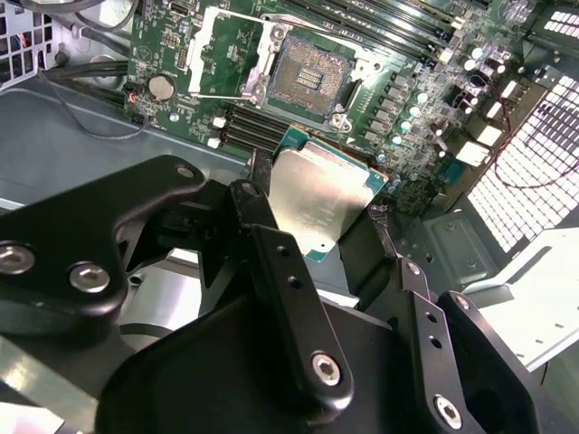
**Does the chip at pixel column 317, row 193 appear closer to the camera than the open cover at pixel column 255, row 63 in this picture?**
Yes.

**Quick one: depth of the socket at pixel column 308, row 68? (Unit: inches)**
~11.3 inches.

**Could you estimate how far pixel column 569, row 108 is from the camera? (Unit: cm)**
~24.0 centimeters.

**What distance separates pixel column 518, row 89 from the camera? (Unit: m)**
~0.279 meters.

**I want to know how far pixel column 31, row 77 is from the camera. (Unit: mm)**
~277 millimeters.

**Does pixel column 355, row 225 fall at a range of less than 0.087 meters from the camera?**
No.

